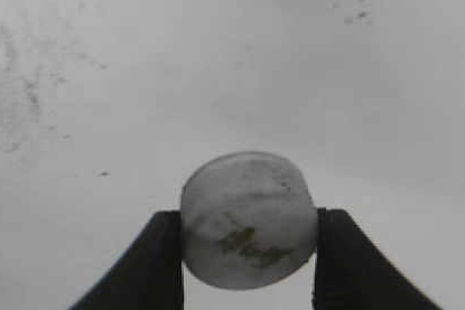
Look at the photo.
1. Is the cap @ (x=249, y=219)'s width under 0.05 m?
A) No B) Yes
B) Yes
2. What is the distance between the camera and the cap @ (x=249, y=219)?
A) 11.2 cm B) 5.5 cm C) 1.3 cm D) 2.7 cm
A) 11.2 cm
